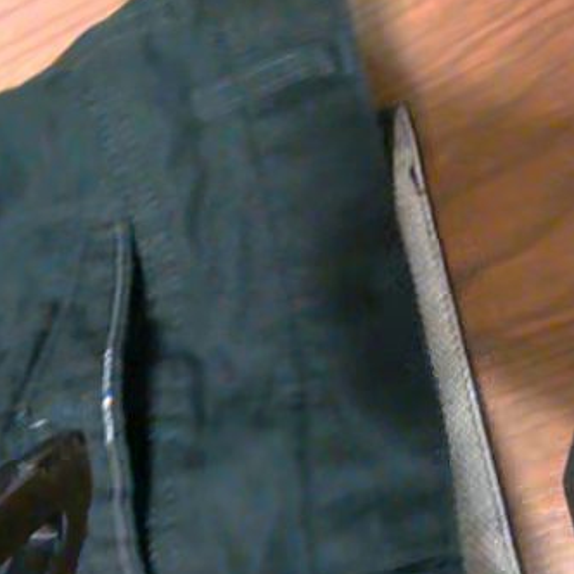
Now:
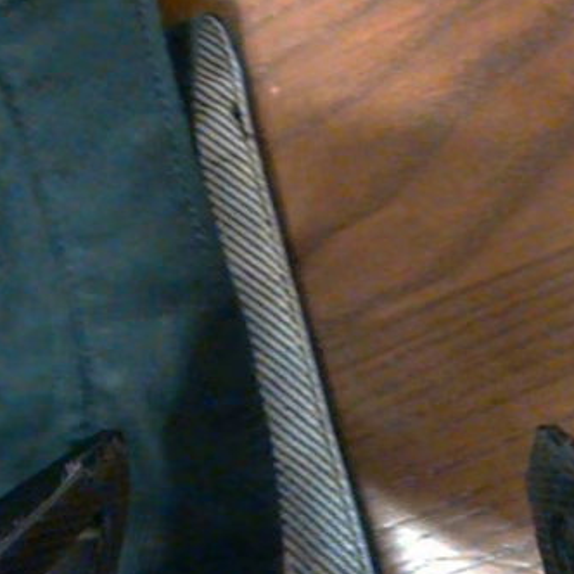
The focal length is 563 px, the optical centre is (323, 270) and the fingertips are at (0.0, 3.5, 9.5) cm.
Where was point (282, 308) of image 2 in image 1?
[445, 320]
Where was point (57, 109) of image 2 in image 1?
[291, 168]
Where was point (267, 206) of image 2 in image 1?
[435, 245]
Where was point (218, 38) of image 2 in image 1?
[403, 121]
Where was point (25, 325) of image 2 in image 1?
[253, 320]
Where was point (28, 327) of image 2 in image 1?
[256, 322]
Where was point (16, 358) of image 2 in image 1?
[246, 343]
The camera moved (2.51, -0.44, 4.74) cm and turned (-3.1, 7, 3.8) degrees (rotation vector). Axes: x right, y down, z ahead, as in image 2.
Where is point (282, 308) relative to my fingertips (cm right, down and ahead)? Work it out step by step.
In image 1: (445, 320)
Lens distortion: small
With the camera's turn undone = (445, 320) rotated by (3.1, -7, -3.8) degrees = (376, 283)
Shift in x = 376 - 282 = 94 px
Pixels from centre = 376 - 323 = 53 px
Depth = (focal length * move right - pixels from centre * move ahead) / shift = (563 * 2.51 - 53 * 4.74) / 94 = (1413.13 - 251.22) / 94 = 1161.91 / 94 = 12.4 cm
Right of the camera = (x - centre x) * depth / focal length = (282 - 323) * 12.4 / 563 = -0.9 cm
Down from the camera = (y - centre y) * depth / focal length = (308 - 270) * 12.4 / 563 = 0.8 cm
Offset = (right, down, depth) - fingertips = (-0.9, 0.8, 12.4) - (0.0, 3.5, 9.5) = (-0.9, -2.7, 2.9) cm
If I closed now, would that point be between the fingertips? no
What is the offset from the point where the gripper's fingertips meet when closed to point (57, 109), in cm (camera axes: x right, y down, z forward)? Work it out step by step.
In image 1: (291, 168)
Lens distortion: small
With the camera's turn undone = (291, 168) rotated by (3.1, -7, -3.8) degrees = (212, 139)
Shift in x = 212 - 57 = 155 px
Pixels from centre = 212 - 323 = -111 px
Depth = (focal length * move right - pixels from centre * move ahead) / shift = (563 * 2.51 - (-111) * 4.74) / 155 = (1413.13 - (-526.14)) / 155 = 1939.27 / 155 = 12.5 cm
Right of the camera = (x - centre x) * depth / focal length = (57 - 323) * 12.5 / 563 = -5.9 cm
Down from the camera = (y - centre y) * depth / focal length = (109 - 270) * 12.5 / 563 = -3.6 cm
Offset = (right, down, depth) - fingertips = (-5.9, -3.6, 12.5) - (0.0, 3.5, 9.5) = (-5.9, -7.1, 3.0) cm
If I closed now, would that point be between the fingertips? no
